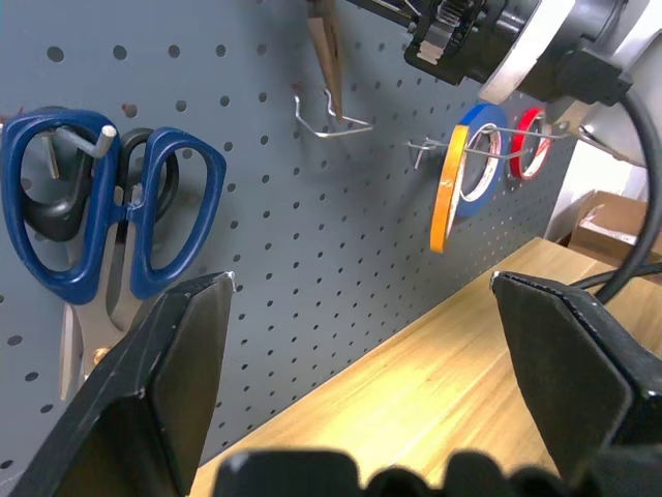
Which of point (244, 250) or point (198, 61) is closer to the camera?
point (198, 61)

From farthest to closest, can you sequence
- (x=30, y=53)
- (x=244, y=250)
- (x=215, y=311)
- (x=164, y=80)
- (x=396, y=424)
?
(x=396, y=424)
(x=244, y=250)
(x=164, y=80)
(x=30, y=53)
(x=215, y=311)

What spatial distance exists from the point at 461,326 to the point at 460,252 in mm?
88

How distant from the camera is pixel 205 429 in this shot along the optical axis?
0.267 ft

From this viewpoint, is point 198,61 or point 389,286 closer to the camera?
point 198,61

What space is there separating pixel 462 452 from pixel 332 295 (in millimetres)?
300

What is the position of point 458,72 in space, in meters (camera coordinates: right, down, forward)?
(0.059, -0.082, 0.187)

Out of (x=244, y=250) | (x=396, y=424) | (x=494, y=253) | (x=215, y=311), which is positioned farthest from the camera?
(x=494, y=253)

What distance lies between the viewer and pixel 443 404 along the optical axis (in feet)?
1.263

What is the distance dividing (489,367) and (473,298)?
11.3 centimetres

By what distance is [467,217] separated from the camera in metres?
0.461

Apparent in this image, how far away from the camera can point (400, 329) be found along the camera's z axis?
0.465 meters

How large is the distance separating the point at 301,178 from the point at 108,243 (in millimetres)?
135

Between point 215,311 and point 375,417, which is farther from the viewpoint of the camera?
point 375,417

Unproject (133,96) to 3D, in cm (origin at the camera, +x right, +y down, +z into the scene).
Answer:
(-9.0, -7.1, 18.5)

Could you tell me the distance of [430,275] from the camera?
459 mm

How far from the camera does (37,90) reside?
0.160m

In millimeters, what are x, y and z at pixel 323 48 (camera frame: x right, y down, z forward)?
(-4, -113, 226)

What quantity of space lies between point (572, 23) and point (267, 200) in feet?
0.586

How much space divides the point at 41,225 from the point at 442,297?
43.4 cm

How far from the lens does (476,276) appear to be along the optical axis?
21.86 inches

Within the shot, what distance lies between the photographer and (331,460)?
0.049m

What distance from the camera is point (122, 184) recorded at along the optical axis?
165 millimetres
